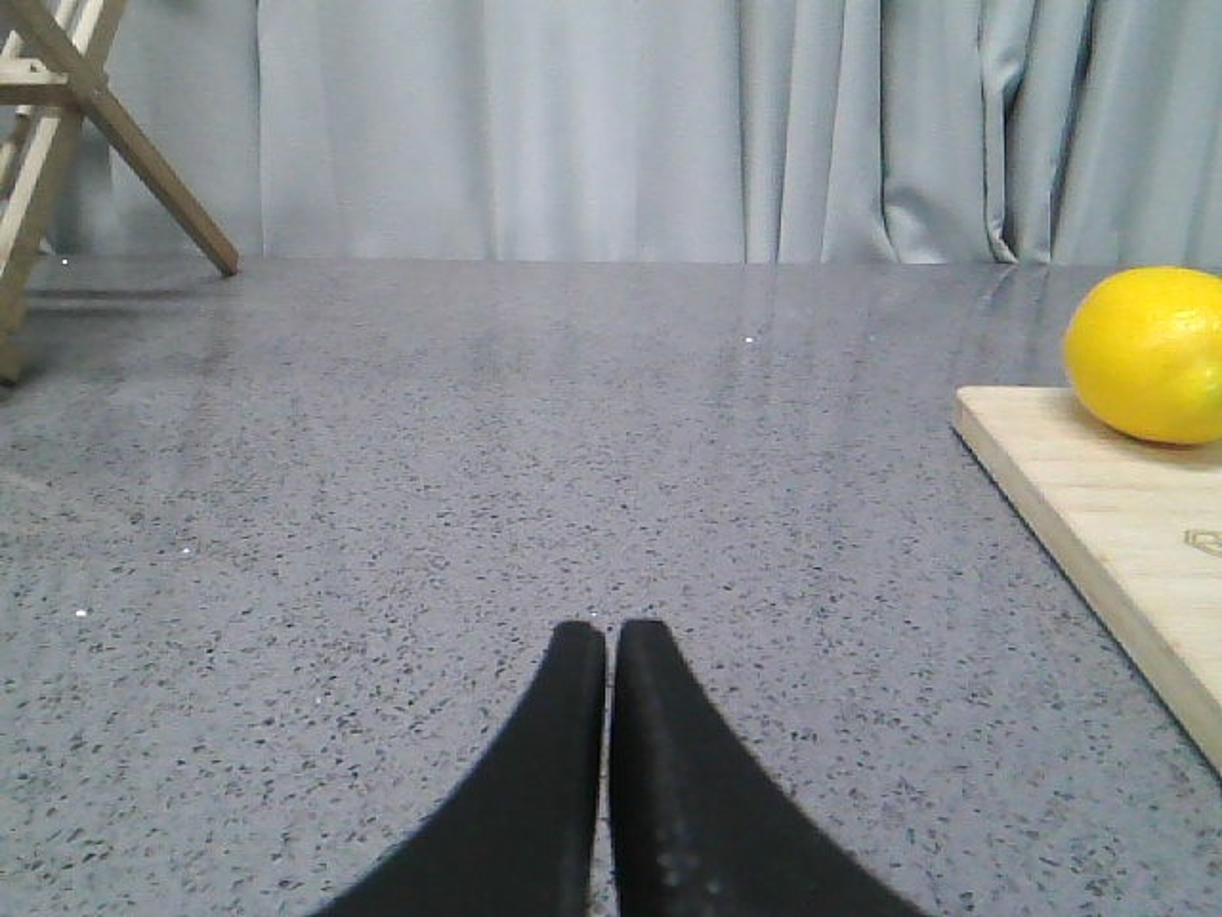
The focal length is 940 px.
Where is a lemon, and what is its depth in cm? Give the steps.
Location: (1150, 356)
Opposite edges: (1142, 268), (1142, 440)
Span in the image = 440 − 268 = 172 px
Actual span ≈ 6.8 cm
Distance = focal length × actual span / span in the image = 940 × 6.8 / 172 = 37.2 cm
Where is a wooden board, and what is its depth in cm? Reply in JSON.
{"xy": [1117, 526], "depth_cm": 30.3}
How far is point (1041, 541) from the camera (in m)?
0.32
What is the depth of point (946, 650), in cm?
27.3
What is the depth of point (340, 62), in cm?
69.0
